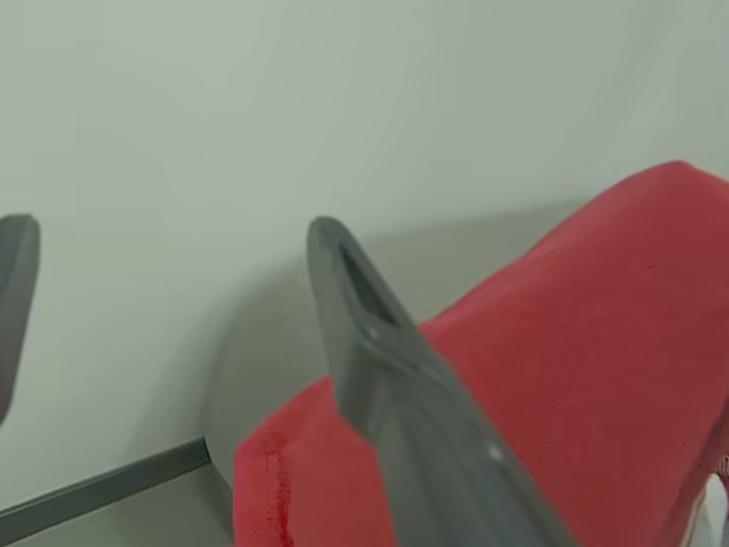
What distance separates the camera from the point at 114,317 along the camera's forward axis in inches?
24.38

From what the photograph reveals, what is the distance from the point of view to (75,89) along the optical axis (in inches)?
18.18

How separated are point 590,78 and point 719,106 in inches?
21.31

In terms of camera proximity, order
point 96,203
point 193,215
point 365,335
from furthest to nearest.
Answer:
point 193,215 > point 96,203 > point 365,335

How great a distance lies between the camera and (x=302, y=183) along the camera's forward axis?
2.315 ft

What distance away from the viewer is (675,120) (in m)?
1.32

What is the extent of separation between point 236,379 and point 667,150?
100.0 centimetres

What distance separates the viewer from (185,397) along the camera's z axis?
749mm

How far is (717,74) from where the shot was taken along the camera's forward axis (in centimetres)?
133.8

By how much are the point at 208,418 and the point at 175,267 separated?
0.543ft

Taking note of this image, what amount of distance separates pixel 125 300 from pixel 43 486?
234 millimetres

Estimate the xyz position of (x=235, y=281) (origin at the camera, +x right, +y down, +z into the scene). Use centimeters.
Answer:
(-13.2, 1.0, 71.3)

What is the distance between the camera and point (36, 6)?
405 millimetres

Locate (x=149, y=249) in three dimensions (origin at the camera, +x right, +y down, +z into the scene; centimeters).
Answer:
(-19.4, -2.0, 60.4)

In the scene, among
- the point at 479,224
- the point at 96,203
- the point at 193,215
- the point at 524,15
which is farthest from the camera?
the point at 479,224

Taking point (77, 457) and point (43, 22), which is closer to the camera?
point (43, 22)

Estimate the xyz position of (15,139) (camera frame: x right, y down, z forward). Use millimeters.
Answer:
(-251, -98, 449)

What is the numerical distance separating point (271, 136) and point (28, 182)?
24.3 cm

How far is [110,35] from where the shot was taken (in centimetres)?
45.8

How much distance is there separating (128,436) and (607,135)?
85.1 cm

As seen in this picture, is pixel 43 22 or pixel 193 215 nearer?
pixel 43 22

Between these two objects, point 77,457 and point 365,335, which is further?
point 77,457

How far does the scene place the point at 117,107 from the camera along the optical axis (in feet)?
1.63
